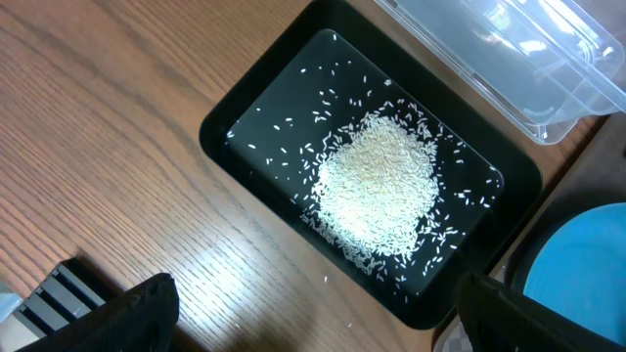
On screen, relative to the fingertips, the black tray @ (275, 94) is higher.
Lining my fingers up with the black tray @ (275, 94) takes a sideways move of 4.0 cm left.
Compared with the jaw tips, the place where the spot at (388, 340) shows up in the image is lower.
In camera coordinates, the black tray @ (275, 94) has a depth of 31.4 cm.
